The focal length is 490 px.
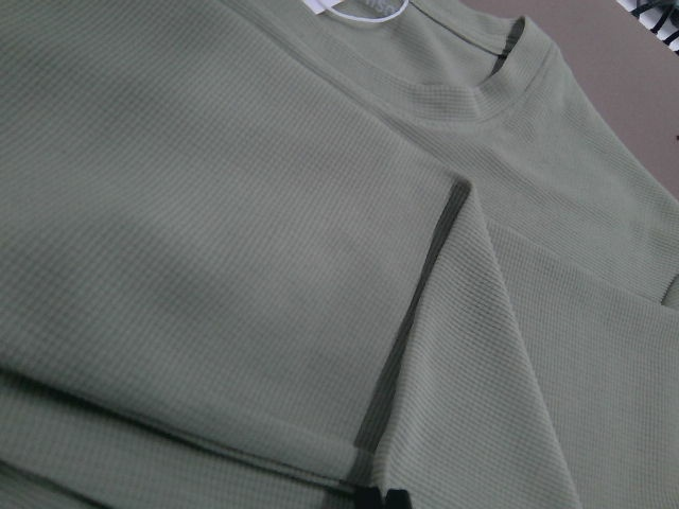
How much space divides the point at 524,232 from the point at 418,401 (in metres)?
0.105

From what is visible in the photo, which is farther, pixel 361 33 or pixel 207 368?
pixel 361 33

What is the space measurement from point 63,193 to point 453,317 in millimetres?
147

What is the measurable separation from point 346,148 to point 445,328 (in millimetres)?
83

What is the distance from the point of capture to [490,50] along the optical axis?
260mm

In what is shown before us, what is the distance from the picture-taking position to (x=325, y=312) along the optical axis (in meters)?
0.175

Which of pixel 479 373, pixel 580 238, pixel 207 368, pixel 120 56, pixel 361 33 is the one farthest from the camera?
pixel 580 238

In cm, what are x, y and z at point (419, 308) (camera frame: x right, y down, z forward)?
(3.1, 2.1, 19.0)

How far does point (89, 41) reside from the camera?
0.166 metres

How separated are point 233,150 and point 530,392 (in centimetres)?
15.2

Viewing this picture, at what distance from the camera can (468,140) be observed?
9.23 inches

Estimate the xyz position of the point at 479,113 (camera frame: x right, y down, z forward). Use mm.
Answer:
(68, -69, 243)

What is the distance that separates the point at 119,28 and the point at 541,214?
0.658ft

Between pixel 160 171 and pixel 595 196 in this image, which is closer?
pixel 160 171

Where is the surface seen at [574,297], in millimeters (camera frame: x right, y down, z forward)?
(112, 21, 236)

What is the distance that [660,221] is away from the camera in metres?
0.282

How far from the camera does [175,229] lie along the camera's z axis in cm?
15.5

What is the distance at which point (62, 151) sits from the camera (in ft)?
0.496

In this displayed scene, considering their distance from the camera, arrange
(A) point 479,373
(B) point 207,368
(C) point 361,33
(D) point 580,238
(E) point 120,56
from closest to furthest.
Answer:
(B) point 207,368 → (E) point 120,56 → (A) point 479,373 → (C) point 361,33 → (D) point 580,238

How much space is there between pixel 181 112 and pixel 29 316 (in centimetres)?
8.5

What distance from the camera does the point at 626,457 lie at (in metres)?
0.221

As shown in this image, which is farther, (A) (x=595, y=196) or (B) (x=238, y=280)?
(A) (x=595, y=196)

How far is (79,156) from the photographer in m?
0.153
